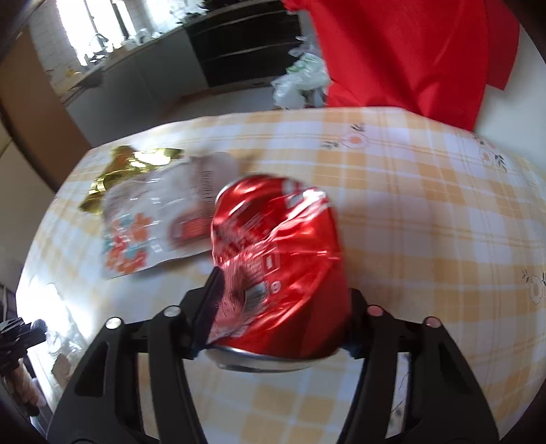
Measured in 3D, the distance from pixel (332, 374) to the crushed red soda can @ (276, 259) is 0.083 m.
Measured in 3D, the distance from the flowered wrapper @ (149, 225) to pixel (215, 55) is 1.788 m.
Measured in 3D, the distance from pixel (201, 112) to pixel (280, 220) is 1.680 m.
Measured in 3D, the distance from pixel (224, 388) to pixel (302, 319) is 0.090 m.
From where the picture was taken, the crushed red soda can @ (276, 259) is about 0.091 m away.
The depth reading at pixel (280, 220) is 0.101 m.
